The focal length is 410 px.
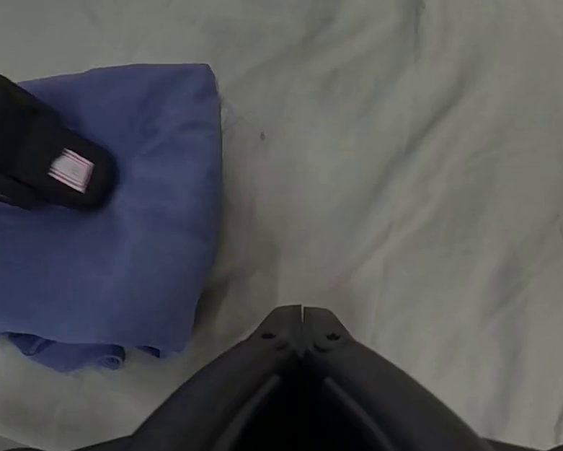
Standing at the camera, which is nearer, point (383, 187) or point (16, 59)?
point (383, 187)

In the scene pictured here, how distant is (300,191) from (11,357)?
0.208m

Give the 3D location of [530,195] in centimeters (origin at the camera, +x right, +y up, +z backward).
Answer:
(13.1, 1.1, -19.1)

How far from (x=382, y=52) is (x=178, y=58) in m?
0.154

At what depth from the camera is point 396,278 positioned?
19.3cm

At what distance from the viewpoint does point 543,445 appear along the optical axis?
14.7 cm

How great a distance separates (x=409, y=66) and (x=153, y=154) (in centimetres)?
16.8

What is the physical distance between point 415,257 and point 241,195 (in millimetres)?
100

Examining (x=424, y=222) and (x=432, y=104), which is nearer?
(x=424, y=222)

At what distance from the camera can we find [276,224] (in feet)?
0.717

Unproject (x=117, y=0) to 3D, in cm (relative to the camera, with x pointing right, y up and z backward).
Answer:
(-17.3, 22.2, -35.5)

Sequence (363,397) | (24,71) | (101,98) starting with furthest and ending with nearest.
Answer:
1. (24,71)
2. (101,98)
3. (363,397)

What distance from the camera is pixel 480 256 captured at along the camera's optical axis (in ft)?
0.613

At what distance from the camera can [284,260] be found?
20.9 centimetres

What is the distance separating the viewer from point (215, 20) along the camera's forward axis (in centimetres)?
30.2

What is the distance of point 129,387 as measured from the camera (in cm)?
19.9

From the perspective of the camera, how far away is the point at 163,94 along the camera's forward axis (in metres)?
0.231

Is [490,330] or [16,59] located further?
[16,59]

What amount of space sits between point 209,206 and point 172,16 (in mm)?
206

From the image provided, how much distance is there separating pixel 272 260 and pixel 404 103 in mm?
122

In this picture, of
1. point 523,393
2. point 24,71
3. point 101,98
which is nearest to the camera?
point 523,393

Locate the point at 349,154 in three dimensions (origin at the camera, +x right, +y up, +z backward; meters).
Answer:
(0.038, 0.039, -0.226)

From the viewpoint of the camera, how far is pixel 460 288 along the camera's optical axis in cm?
18.4
